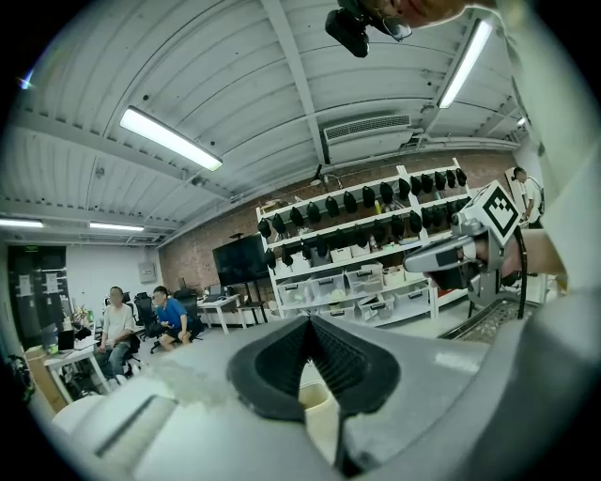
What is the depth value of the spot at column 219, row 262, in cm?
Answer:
226.2 centimetres.
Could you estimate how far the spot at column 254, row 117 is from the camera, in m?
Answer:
1.263 metres.
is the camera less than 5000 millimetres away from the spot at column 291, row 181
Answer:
Yes.
